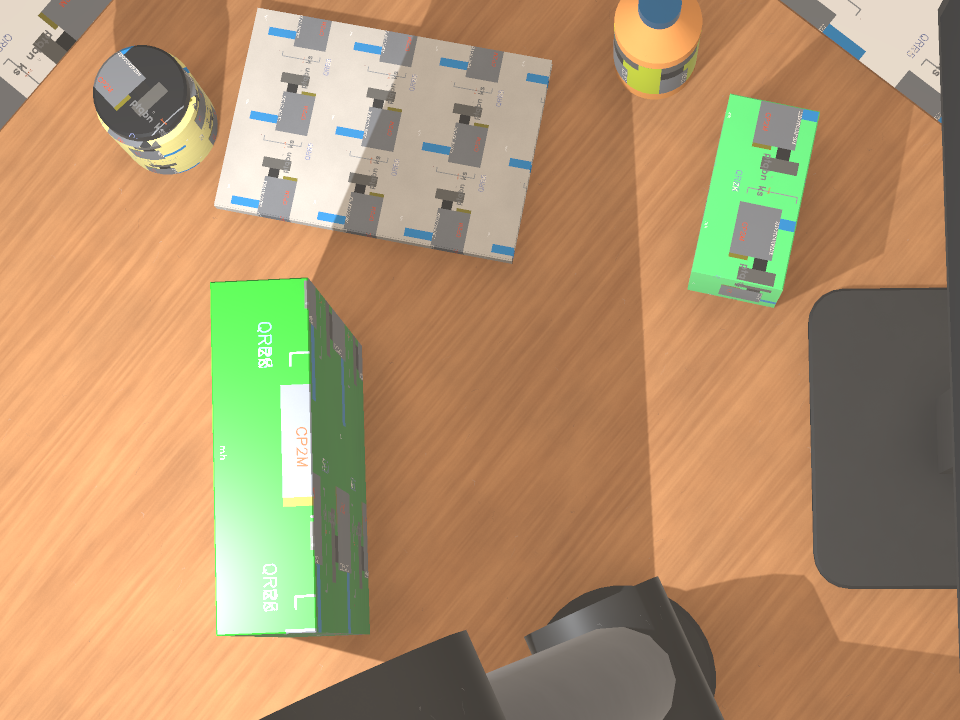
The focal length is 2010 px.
How far off is the box seen at (287, 463) from the bottle seen at (656, 45)?
A. 0.42 meters
B. 0.27 meters
=> A.
Please report the distance between the lens and the point at (641, 409).
A. 0.91 meters
B. 1.49 meters
C. 0.56 meters
D. 0.35 meters
=> B.
how far the jar seen at (155, 109) from the point at (641, 409)
A. 0.41 meters
B. 0.29 meters
C. 0.59 meters
=> A.
quick check: the box seen at (287, 463) or the jar seen at (155, 109) closer to cam?
A. the jar
B. the box
=> B.
From the camera, how far is the point at (838, 268)?
A. 3.42 meters
B. 1.49 meters
C. 2.26 meters
=> B.
